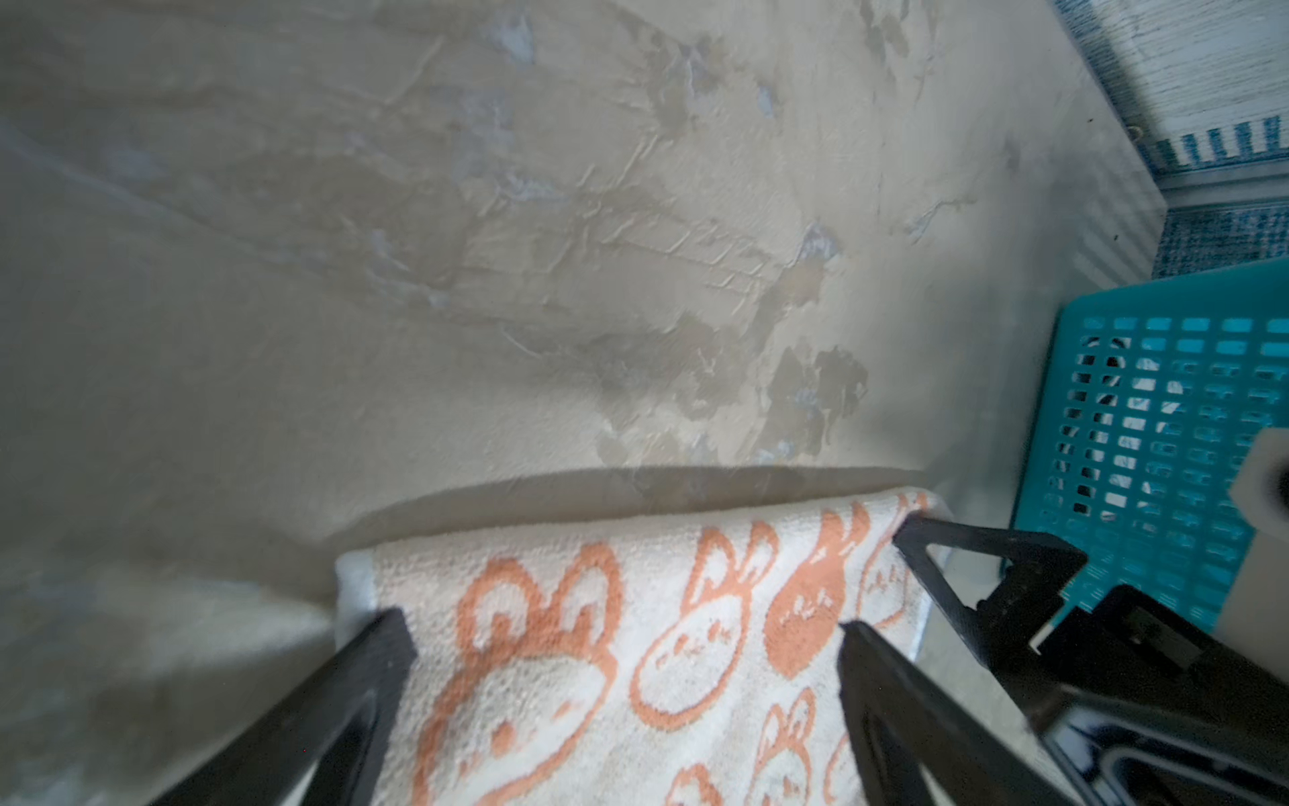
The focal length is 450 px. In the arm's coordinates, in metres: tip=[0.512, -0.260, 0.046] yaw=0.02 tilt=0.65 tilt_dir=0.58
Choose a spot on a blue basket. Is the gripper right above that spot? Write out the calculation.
Blue basket: pixel (1138, 451)
Where the gripper would land: (565, 592)
Offset right in the picture ≈ 0.334 m
Offset up in the picture ≈ -0.004 m
Picture right, in the arm's axes = (cos(yaw), sin(yaw)) = (cos(0.02), sin(0.02)) = (1.000, 0.020)
Picture up, in the arm's axes = (-sin(yaw), cos(yaw)) = (-0.020, 1.000)
Move = offset right × picture right + offset up × picture up = 0.334 × (1.000, 0.020) + (-0.004) × (-0.020, 1.000) = (0.334, 0.003) m
New position = tip + move = (0.512, -0.260) + (0.334, 0.003) = (0.846, -0.257) m
Length of the move = √(0.334² + 0.003²) = 0.334 m
Lined up (within 0.02 m)? 0.334 ≥ 0.02, so no
